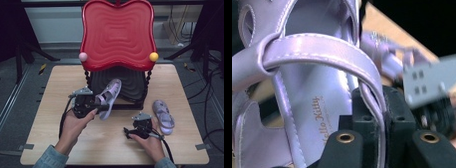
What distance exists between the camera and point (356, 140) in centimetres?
7.1

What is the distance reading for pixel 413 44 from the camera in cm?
50.7

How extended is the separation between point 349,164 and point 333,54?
0.124ft

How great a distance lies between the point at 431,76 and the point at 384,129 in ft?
0.548

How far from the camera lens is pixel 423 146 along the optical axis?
0.218ft

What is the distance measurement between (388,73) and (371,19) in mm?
191

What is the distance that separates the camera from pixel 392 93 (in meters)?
0.102

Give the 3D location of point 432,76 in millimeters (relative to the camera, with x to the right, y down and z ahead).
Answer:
(96, -9, 231)

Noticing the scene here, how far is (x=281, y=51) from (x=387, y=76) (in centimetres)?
31.8

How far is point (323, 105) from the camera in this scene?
5.22 inches

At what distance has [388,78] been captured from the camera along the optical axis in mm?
379

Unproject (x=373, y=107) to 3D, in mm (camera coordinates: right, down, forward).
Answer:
(12, 10, 87)

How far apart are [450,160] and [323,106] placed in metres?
0.085

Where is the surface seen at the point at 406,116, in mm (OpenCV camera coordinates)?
(24, 13, 81)

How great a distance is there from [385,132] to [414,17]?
1.082m

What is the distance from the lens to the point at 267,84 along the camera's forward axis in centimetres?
31.5

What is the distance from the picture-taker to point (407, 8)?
1.074m

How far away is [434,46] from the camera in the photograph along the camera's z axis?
1.015 m
